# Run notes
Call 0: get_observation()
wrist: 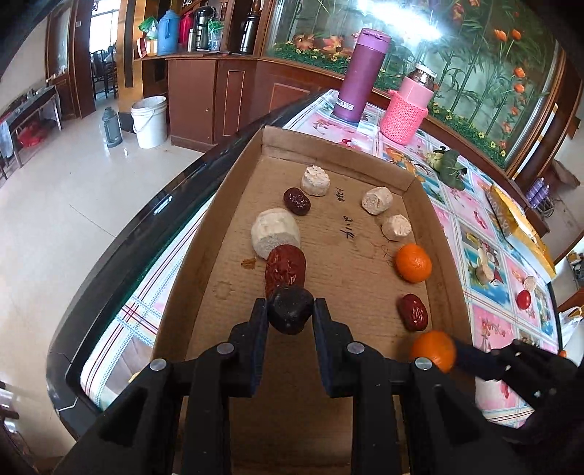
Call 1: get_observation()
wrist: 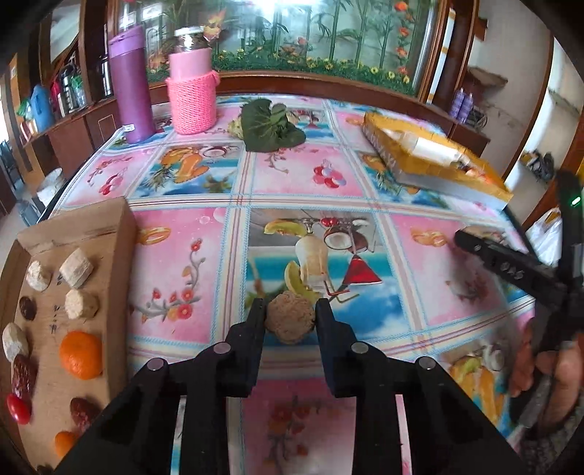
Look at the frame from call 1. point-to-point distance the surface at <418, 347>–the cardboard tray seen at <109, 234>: 29.6 centimetres
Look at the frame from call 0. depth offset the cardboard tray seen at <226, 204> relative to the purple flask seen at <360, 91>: -18.7 centimetres
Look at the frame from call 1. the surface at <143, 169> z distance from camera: 24.8 centimetres
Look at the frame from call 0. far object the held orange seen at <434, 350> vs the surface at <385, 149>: the surface at <385, 149>
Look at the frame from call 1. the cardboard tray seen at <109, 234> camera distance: 17.0 centimetres
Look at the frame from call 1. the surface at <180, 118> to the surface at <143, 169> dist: 11.3 centimetres
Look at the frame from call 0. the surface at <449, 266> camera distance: 17.1 centimetres
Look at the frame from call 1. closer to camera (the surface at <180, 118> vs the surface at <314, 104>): the surface at <180, 118>
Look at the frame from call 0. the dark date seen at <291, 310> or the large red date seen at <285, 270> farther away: the large red date
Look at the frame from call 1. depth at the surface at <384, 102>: 101.3 centimetres
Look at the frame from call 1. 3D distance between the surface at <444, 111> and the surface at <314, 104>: 130.3 centimetres
